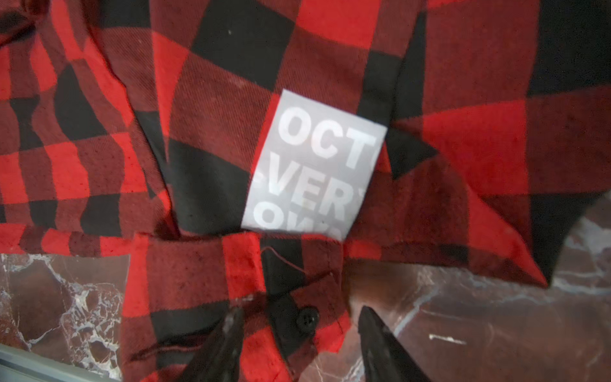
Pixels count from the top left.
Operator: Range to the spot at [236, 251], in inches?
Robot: 4.1 in or so.
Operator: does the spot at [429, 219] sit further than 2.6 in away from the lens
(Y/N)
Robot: Y.
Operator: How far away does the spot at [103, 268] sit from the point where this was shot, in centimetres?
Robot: Roughly 17.5 cm.
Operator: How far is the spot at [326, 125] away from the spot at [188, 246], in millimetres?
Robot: I'd say 83 mm.
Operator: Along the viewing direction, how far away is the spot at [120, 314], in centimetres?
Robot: The camera is 17.5 cm from the spot at [120, 314].
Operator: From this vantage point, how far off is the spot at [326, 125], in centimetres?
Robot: The spot at [326, 125] sits about 9.8 cm away.
